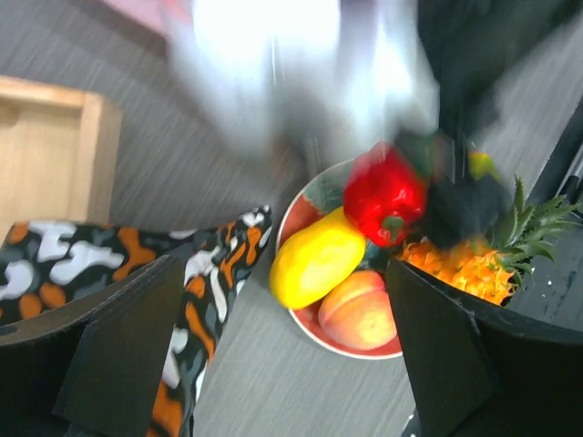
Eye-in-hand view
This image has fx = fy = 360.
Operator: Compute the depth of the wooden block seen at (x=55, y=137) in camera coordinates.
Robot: 36.0 cm.
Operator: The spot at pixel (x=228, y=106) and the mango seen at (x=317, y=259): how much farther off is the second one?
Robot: 23.9 cm.
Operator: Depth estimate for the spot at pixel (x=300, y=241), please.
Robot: 33.8 cm.
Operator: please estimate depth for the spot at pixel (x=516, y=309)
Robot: 43.3 cm.
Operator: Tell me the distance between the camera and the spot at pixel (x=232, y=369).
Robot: 38.7 cm.
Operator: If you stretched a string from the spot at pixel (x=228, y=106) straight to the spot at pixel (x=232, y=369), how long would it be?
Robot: 35.5 cm.
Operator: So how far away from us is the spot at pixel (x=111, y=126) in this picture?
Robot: 35.0 cm.
